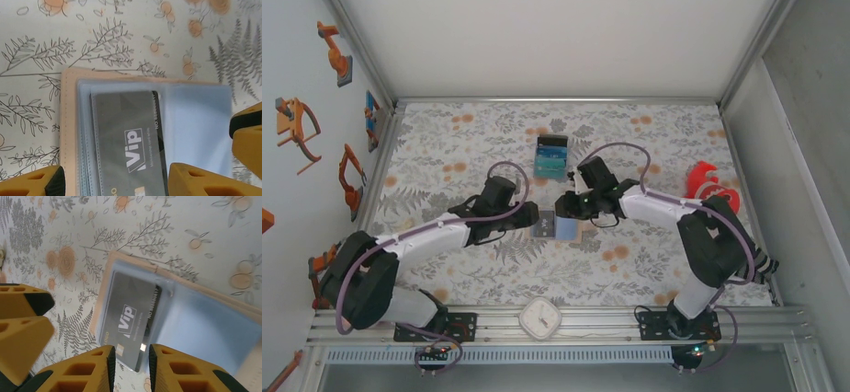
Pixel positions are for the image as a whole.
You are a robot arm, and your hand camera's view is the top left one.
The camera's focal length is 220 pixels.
> How far left or right should I steer the arm to line up with the grey credit card at column 125, row 155?
right by 0.7 cm
> Could you estimate how far the grey credit card at column 125, row 155 is from the camera?
15.8 cm
> The gripper must shift which way to line up with the card holder at column 69, row 127, left or right?
left
> Question for the scene: gripper goes 3 cm ahead in its facing direction — is the card holder at column 69, row 127 still beyond it? Yes or no?
yes
